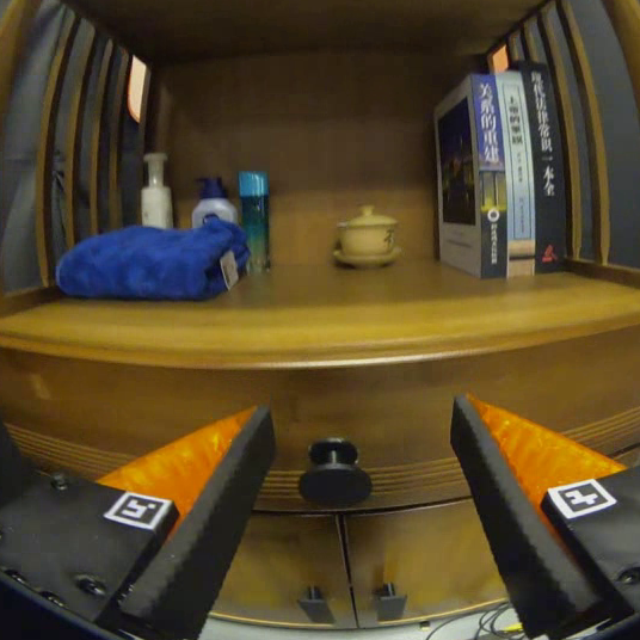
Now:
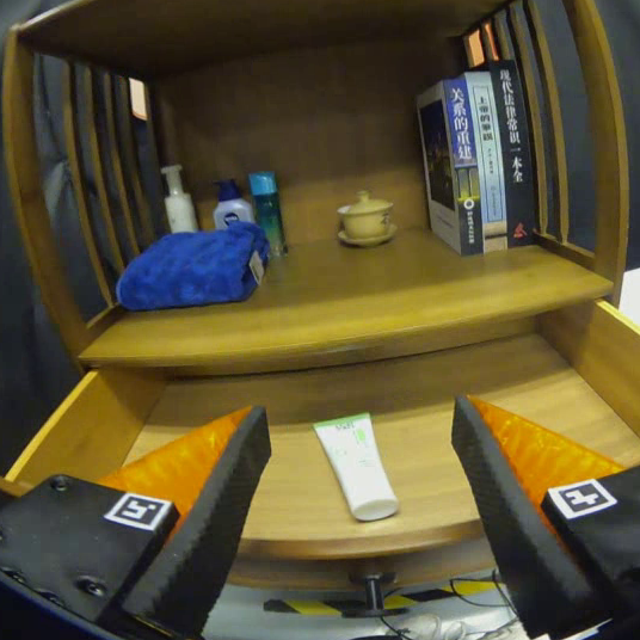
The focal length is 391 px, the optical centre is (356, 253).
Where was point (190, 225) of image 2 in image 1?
[163, 221]
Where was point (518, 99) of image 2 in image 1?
[551, 105]
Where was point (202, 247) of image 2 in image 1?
[169, 239]
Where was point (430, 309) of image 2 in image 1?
[449, 323]
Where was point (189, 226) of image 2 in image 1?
[162, 222]
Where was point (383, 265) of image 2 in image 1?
[383, 283]
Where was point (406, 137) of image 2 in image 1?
[419, 155]
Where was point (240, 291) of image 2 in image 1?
[201, 287]
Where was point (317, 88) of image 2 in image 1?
[327, 93]
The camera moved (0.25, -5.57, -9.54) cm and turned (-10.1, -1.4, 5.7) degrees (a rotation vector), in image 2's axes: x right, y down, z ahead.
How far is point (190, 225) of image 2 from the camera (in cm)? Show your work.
In image 1: (163, 221)
Lens distortion: too large to triangulate
Estimated depth ≈ 57.9 cm
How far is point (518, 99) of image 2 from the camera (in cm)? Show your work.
In image 1: (551, 105)
Lens distortion: too large to triangulate
Estimated depth ≈ 42.4 cm
